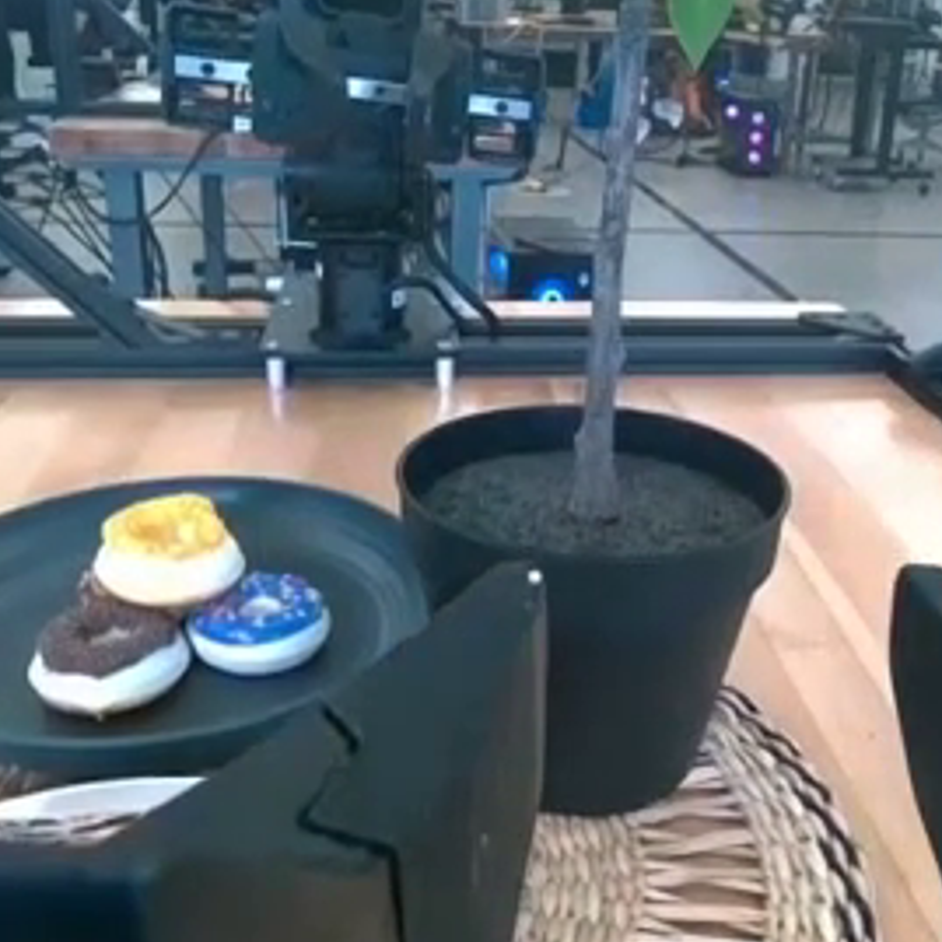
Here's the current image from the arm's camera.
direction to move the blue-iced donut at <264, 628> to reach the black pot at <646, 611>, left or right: right
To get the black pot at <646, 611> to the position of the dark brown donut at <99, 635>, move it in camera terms 18.3 cm left, 1.9 cm down and 7.5 cm forward.
